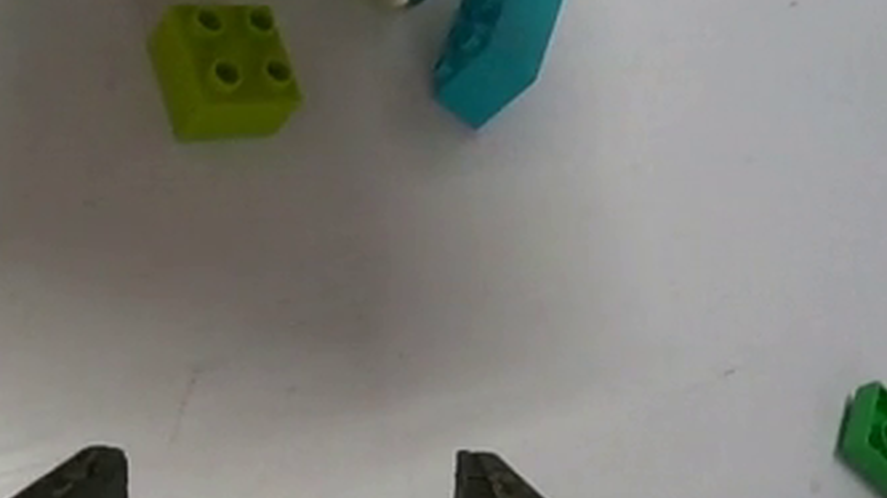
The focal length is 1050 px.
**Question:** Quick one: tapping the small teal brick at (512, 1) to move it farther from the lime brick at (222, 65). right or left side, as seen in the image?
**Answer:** left

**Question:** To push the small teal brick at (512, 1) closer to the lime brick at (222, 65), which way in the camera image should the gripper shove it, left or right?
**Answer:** left

